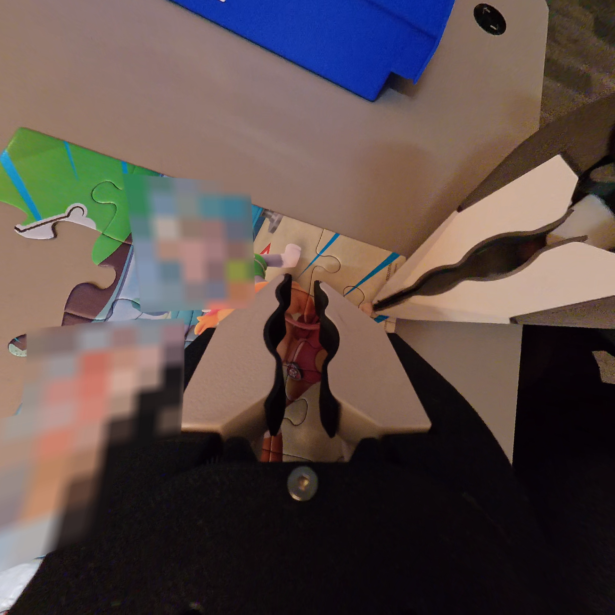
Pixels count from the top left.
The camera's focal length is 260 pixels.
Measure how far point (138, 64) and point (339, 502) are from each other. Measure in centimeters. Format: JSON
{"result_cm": 24.4}
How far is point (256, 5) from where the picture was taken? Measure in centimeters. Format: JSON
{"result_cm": 15.7}
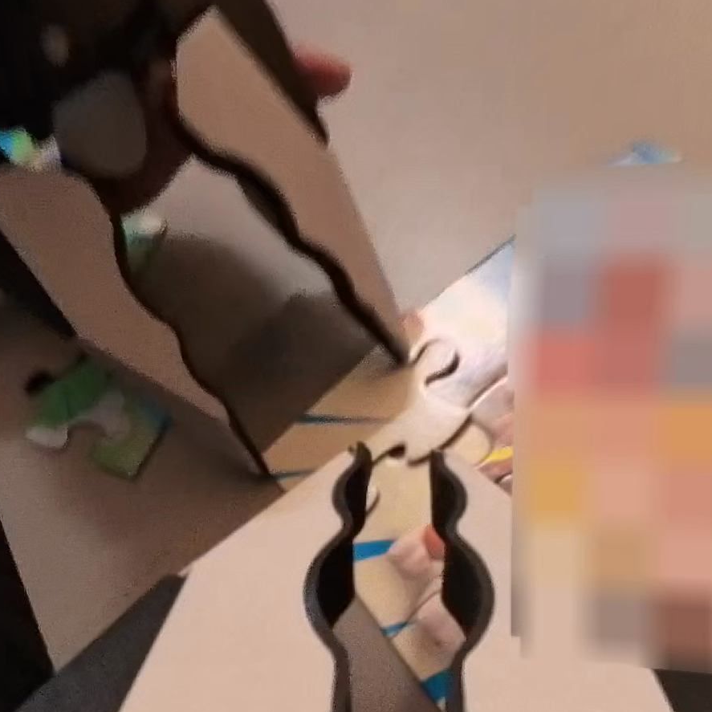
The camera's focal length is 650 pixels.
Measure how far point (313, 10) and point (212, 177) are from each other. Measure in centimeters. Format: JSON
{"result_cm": 11.2}
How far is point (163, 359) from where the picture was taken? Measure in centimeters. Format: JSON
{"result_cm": 19.0}
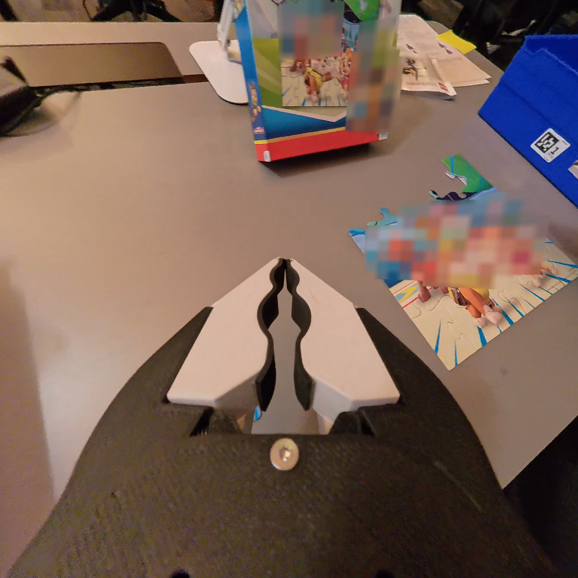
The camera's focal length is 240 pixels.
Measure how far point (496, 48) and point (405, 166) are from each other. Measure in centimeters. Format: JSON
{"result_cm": 251.5}
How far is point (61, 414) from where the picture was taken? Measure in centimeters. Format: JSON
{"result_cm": 17.2}
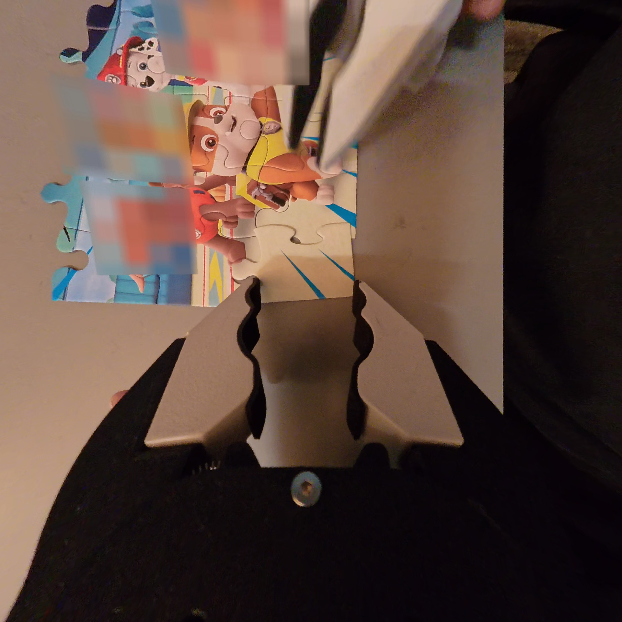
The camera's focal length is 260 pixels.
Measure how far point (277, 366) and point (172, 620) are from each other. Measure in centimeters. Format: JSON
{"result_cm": 11.5}
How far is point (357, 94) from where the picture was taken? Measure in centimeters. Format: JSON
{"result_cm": 9.5}
